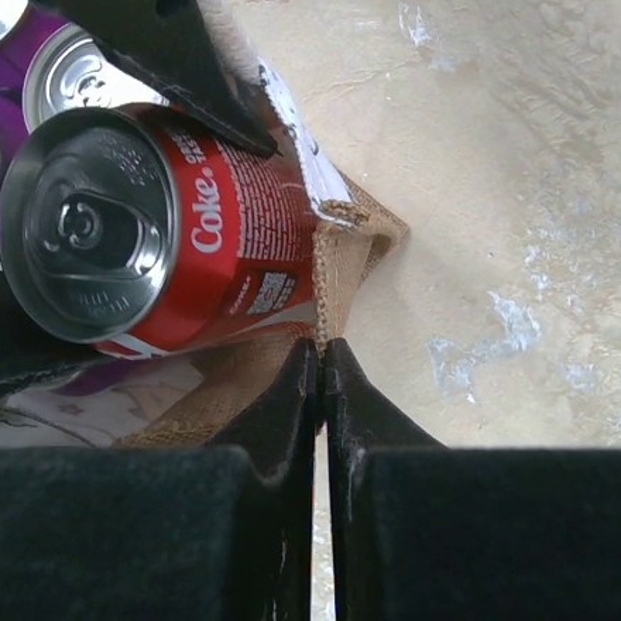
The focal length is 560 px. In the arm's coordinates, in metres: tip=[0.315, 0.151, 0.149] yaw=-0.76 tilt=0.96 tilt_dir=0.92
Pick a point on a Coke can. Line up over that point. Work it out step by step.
Coke can: at (155, 240)
Spot straight below the gripper: (367, 335)
Gap right in the picture ~ -0.030 m
Gap up in the picture ~ 0.024 m
Picture right, in the arm's axes = (cos(yaw), sin(yaw)) = (cos(-0.76), sin(-0.76)) = (0.725, -0.689)
Picture up, in the arm's axes = (-sin(yaw), cos(yaw)) = (0.689, 0.725)
Move = gap right * picture right + gap up * picture up = -0.030 * (0.725, -0.689) + 0.024 * (0.689, 0.725) = (-0.005, 0.038) m
Goal = tip + move = (0.315, 0.151) + (-0.005, 0.038) = (0.310, 0.189) m
Distance to move = sqrt((-0.005)**2 + 0.038**2) = 0.038 m
Lined up before the move (within 0.02 m)? 0.038 >= 0.02, so no
